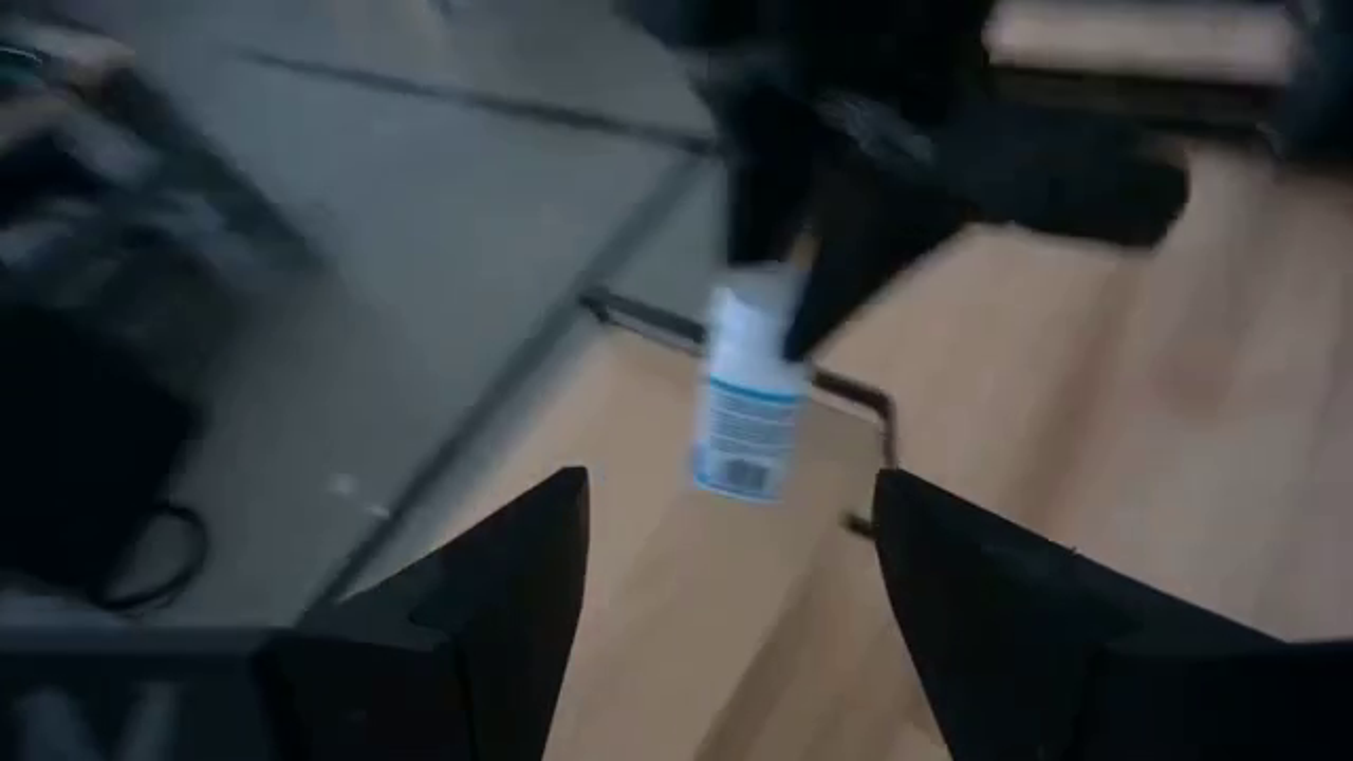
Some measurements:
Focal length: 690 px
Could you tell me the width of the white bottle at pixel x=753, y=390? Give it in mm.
36 millimetres
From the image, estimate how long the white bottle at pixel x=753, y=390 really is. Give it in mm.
89 millimetres
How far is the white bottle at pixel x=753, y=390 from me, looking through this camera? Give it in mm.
238 millimetres
